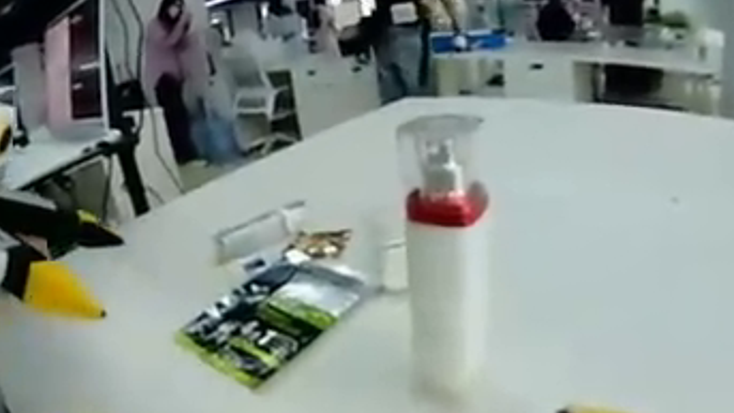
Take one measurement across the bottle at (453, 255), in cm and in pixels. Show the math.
Real size ≈ 4.3 cm
Endpoints: (408, 258), (489, 254)
Apparent size = sqrt((489 - 408)^2 + (258 - 254)^2) = 81 px
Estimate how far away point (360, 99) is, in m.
2.854
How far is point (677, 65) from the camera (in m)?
1.706
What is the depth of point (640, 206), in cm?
43.3
